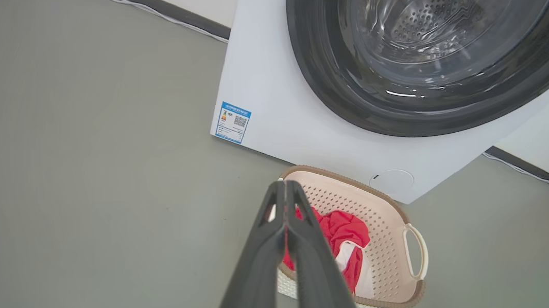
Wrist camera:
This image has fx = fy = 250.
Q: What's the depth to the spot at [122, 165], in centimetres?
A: around 55.4 cm
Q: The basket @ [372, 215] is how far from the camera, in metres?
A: around 0.564 m
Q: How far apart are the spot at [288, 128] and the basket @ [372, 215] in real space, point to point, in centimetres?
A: around 28.0 cm
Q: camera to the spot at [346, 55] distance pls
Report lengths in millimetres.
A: around 441 mm
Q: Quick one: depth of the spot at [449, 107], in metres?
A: around 0.460 m
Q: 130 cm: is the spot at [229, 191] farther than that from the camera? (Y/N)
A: N
